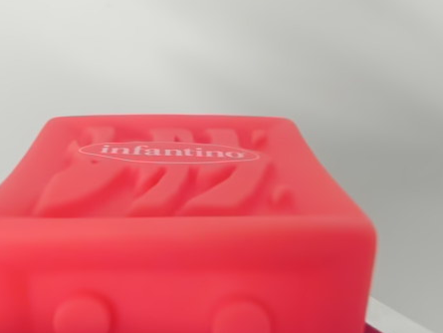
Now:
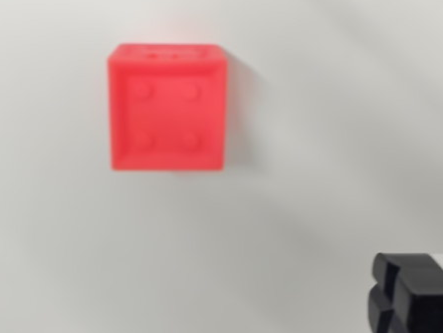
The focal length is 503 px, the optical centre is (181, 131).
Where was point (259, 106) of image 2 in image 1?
[385, 168]
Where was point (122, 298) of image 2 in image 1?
out of view
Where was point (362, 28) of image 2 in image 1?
out of view
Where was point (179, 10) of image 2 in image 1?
[295, 82]
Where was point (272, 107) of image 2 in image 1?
[399, 167]
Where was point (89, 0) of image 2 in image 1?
[200, 85]
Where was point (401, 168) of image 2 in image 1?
out of view
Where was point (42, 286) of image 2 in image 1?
out of view
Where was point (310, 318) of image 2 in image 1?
out of view
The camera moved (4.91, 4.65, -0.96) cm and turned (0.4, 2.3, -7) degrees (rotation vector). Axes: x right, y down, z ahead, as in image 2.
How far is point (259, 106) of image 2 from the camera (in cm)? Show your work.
Match in image 1: (385, 168)
Lens distortion: small
With the camera's turn undone = (385, 168) rotated by (-0.4, -2.3, 7) degrees = (356, 194)
Parallax in x = 356 - 259 = 97 px
Pixels from centre = 356 - 181 = 175 px
Depth = (focal length * move right - pixels from centre * move ahead) / parallax = (503 * 4.91 - 175 * (-0.96)) / 97 = (2469.73 - (-168)) / 97 = 2637.73 / 97 = 27.2 cm
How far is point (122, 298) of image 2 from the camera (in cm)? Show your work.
Match in image 1: out of view, so can't triangulate
Estimated depth: about 30.5 cm
